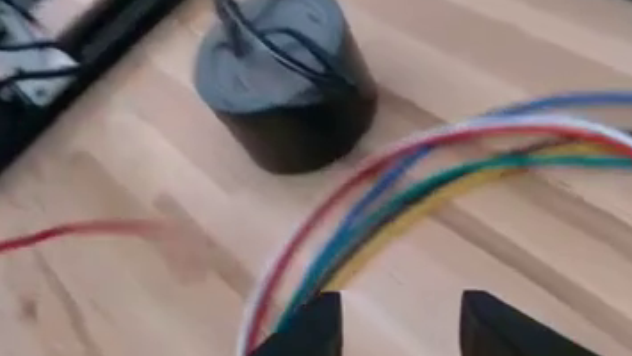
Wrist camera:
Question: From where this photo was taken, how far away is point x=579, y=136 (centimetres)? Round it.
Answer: 33 cm.

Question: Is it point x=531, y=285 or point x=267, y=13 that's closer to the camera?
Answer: Point x=531, y=285.

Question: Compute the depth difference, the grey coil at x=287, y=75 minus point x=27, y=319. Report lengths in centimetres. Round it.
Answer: -8 cm.

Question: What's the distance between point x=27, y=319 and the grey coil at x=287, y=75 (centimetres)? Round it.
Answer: 27 cm.

